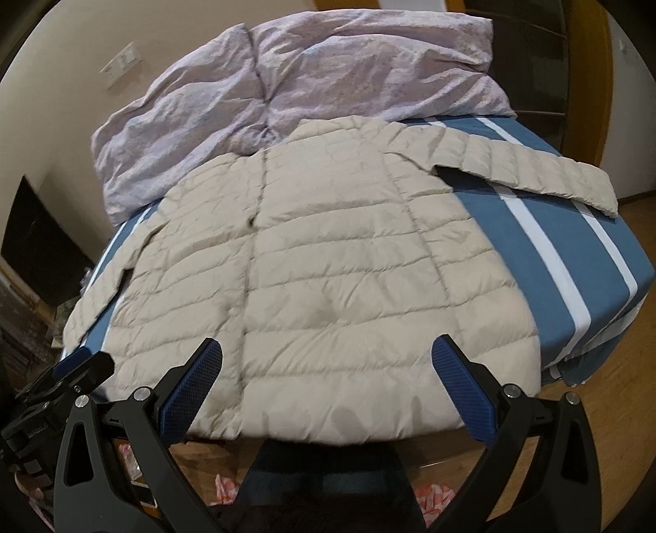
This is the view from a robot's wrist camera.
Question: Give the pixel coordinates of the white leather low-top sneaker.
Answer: not in view

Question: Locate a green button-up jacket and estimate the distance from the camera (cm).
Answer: not visible

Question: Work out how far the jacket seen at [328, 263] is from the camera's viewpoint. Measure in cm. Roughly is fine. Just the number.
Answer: 24

